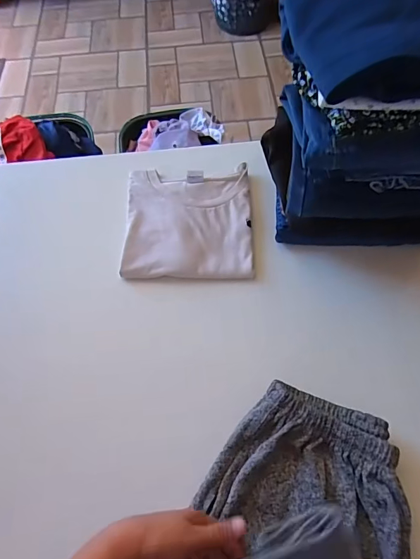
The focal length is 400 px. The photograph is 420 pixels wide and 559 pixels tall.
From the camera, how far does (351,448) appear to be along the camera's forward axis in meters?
0.47

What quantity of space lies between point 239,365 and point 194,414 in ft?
0.44

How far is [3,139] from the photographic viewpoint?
1.02 meters

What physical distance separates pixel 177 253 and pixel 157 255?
0.03 metres

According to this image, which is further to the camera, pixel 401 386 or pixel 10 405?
pixel 401 386

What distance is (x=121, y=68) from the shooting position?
2033 mm

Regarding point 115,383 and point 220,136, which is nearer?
point 115,383

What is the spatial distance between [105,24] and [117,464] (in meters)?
2.33

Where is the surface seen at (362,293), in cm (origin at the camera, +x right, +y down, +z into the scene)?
(28.7, 2.7, 75.1)

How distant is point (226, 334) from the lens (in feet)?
2.76

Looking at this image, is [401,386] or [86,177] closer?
[401,386]

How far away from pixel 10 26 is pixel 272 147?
234.9 cm

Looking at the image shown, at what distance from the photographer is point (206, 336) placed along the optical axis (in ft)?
2.74

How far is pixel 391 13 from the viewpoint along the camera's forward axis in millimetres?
430

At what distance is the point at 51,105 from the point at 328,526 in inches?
82.09

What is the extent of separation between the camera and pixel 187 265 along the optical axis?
2.021ft

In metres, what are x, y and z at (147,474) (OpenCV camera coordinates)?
(-0.117, 0.364, 0.747)

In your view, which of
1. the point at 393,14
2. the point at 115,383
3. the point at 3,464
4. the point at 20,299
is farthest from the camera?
the point at 115,383

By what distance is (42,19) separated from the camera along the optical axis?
2278 mm

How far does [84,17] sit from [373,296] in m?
2.37

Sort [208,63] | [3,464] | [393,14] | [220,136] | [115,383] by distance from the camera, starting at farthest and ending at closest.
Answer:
[208,63] > [220,136] > [115,383] > [3,464] > [393,14]

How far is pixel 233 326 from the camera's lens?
84.1 centimetres

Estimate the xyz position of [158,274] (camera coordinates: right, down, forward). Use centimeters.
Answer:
(-7.9, -0.8, 61.6)
